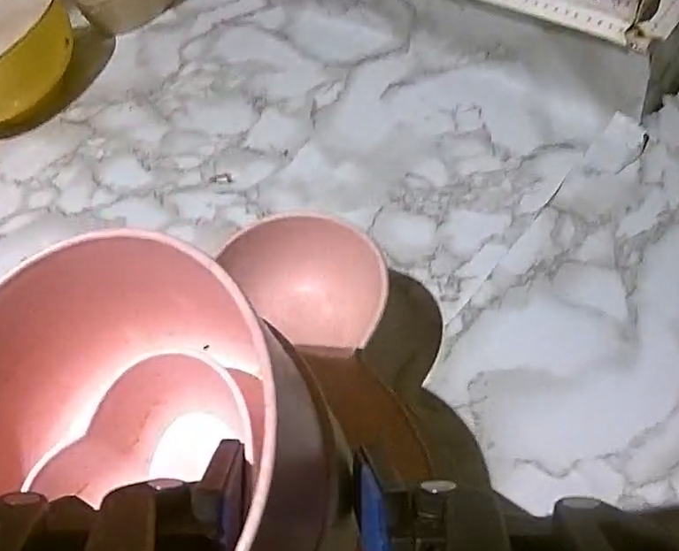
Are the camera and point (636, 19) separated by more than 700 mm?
No.
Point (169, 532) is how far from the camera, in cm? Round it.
9 cm.
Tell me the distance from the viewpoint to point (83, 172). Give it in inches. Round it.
17 in.
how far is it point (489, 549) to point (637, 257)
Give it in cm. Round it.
25 cm.
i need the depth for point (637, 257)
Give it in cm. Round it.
29 cm.
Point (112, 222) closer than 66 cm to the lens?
Yes.
